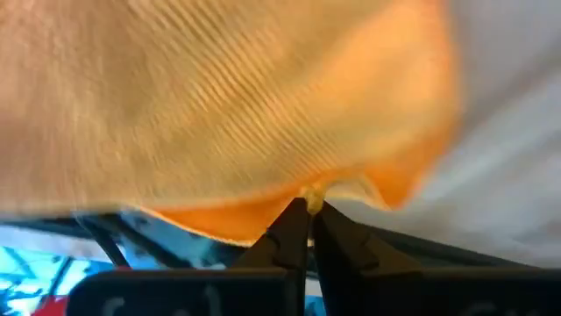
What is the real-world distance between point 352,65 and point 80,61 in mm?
95

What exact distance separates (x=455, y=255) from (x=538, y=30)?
194 millimetres

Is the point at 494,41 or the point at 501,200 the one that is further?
the point at 501,200

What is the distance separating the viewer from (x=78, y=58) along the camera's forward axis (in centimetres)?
9.6

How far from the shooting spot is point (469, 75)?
10.1 centimetres

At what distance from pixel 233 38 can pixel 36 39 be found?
64 mm

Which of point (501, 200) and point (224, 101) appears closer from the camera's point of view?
point (224, 101)

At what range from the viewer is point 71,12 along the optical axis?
8.6 cm

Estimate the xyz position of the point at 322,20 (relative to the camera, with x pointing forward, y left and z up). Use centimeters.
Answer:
(8.8, -1.2, 4.3)

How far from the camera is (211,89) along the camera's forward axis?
105 millimetres

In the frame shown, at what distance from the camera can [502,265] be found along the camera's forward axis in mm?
246

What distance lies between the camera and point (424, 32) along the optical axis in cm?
8.9

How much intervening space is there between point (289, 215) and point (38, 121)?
0.106 m

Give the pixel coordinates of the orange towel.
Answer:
(308, 195)

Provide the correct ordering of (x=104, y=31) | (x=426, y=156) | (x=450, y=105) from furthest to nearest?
(x=426, y=156) → (x=450, y=105) → (x=104, y=31)

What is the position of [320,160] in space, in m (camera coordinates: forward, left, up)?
(0.130, -0.017, 0.000)

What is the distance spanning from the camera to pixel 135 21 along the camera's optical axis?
8.8cm

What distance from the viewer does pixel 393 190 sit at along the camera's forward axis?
140 millimetres
